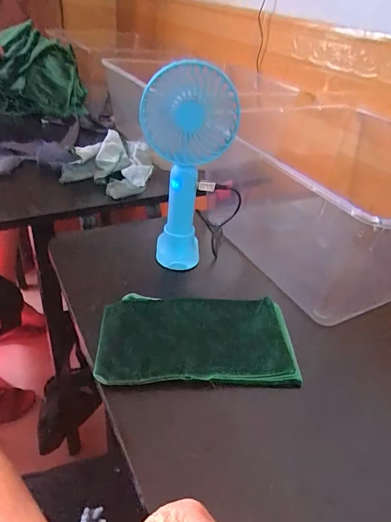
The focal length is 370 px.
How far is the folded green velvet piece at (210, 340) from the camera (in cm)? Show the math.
Edge pixels: (97, 340), (292, 343)
Real size ≈ 18.7 cm
Size in the image = √((292 - 97)² + (343 - 340)²) = 195 px
Distance from the camera = focal length · real size / size in the image = 370 · 18.7 / 195 = 35.5 cm
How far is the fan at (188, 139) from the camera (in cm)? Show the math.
Edge pixels: (188, 59), (188, 270)
Real size ≈ 23.3 cm
Size in the image = 270 - 59 = 211 px
Distance from the camera = focal length · real size / size in the image = 370 · 23.3 / 211 = 40.9 cm
